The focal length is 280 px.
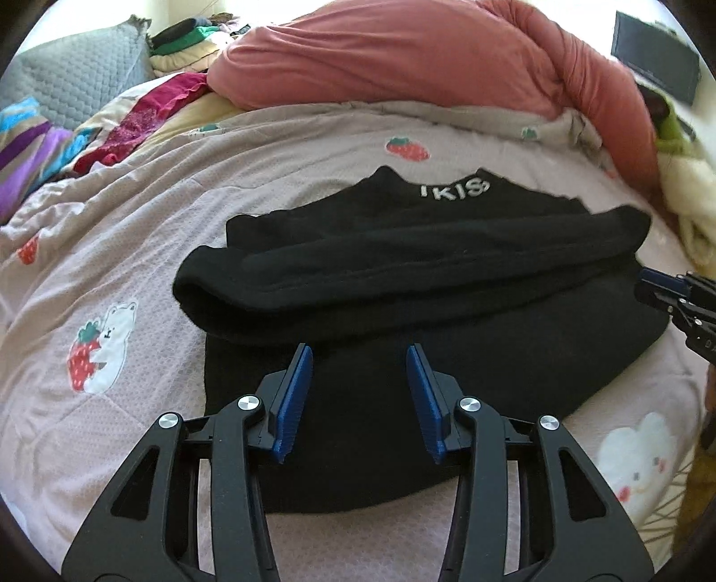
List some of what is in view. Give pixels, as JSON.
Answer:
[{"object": "strawberry-print bedspread", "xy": [112, 233]}]

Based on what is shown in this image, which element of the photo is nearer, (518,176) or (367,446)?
(367,446)

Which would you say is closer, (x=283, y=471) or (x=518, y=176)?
(x=283, y=471)

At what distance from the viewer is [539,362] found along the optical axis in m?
0.135

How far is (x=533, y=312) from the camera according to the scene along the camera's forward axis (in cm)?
15.7

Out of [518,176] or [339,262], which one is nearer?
[339,262]

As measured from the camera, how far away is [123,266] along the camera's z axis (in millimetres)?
202

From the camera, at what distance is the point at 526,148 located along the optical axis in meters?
0.380

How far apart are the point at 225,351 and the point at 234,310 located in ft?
0.098

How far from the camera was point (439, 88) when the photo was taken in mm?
366

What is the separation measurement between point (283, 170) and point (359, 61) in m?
0.252

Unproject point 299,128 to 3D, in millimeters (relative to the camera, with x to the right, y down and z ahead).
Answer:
(-81, -221, 336)

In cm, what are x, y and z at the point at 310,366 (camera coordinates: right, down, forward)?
(-2.1, 3.5, 11.6)

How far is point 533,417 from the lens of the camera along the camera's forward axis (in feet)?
0.396

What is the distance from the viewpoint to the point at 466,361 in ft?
0.443

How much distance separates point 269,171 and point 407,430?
29.1 cm

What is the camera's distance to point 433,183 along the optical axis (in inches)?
11.28

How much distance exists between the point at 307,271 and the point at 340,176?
17.7cm
